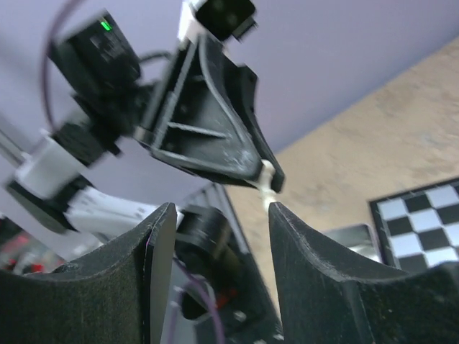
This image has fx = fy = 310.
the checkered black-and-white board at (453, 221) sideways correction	0.288m to the right
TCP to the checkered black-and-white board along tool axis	0.116m
